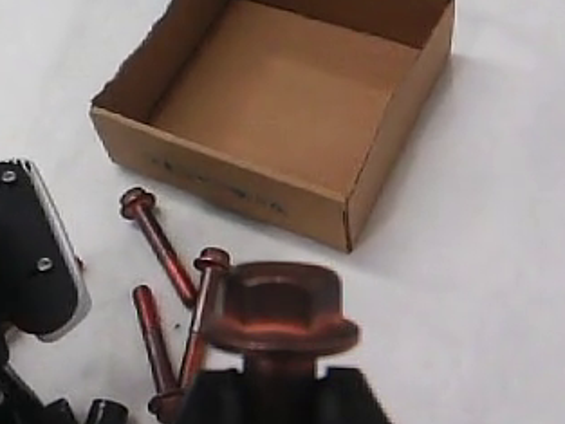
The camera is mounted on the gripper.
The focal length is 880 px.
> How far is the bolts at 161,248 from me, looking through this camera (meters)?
about 0.456 meters
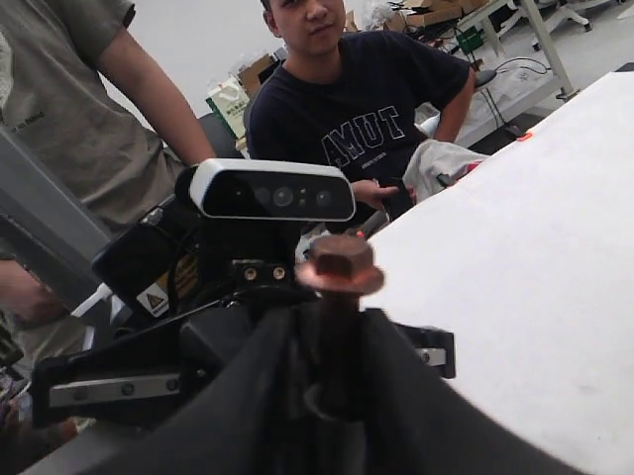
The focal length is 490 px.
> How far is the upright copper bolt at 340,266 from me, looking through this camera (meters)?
about 0.101 meters
